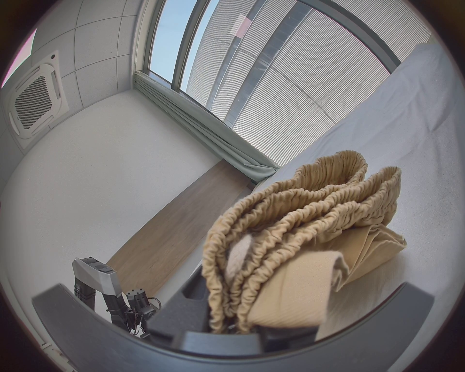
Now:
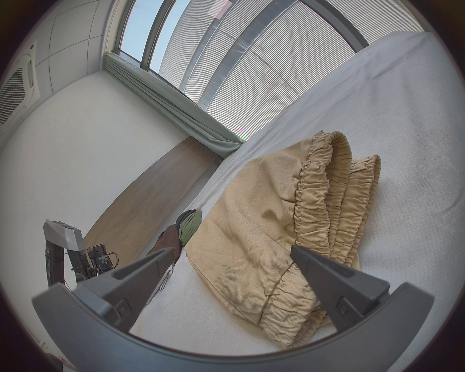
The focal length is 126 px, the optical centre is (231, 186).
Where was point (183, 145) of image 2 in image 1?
[216, 169]
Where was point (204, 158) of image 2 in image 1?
[238, 183]
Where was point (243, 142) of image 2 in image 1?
[278, 168]
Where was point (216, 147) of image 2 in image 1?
[250, 172]
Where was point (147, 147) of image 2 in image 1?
[180, 170]
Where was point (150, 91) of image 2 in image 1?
[182, 113]
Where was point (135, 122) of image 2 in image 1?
[168, 144]
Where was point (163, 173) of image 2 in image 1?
[197, 198]
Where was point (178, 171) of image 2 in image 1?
[211, 196]
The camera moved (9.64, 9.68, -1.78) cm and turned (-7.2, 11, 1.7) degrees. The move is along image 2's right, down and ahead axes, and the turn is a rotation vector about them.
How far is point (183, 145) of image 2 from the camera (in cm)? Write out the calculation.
Same point in image 1: (216, 169)
Lens distortion: small
Without the rotation = (216, 169) rotated by (7.2, -11, -1.7) degrees = (189, 152)
Parallax in y = 152 - 145 = 7 px, too small to triangulate
Depth by eye ~ 121.4 cm
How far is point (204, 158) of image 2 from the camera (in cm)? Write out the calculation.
Same point in image 1: (238, 183)
Lens distortion: small
Without the rotation = (238, 183) rotated by (7.2, -11, -1.7) degrees = (213, 167)
Parallax in x = 213 - 204 = 9 px, too small to triangulate
Depth by eye ~ 128.9 cm
